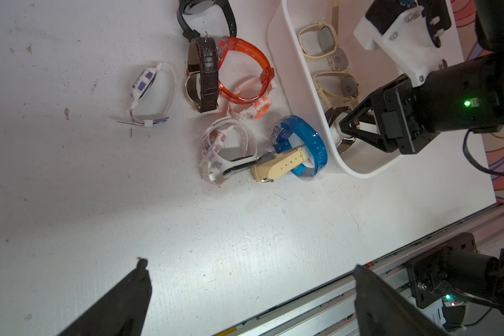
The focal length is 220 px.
Measuring the blue watch near (291,124)'s sideways offset from the gripper along the camera's left-to-right axis, is it positive or negative?

Positive

If a robot mixed up left and right and fetched what it thought was the left one of the blue watch near (291,124) and the brown leather watch near (202,72) in this image, which would it bring, the brown leather watch near (202,72) or the blue watch near (291,124)?

The blue watch

